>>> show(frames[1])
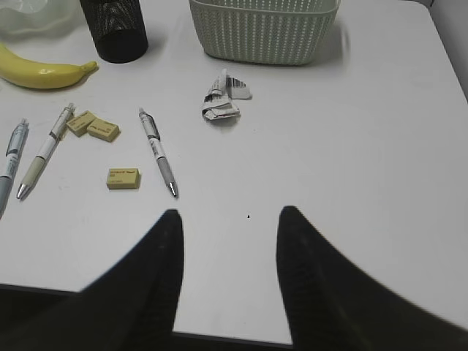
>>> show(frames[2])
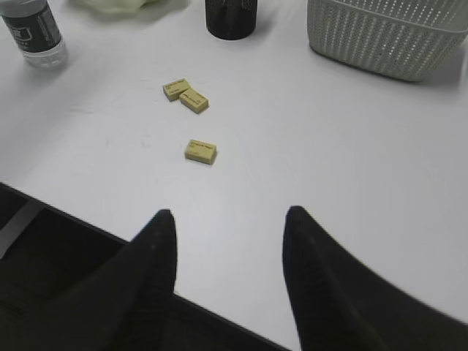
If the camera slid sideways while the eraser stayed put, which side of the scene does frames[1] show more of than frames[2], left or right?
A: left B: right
B: right
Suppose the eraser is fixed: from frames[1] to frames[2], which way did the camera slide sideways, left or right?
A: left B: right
A: left
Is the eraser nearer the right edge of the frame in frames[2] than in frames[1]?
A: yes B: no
A: yes
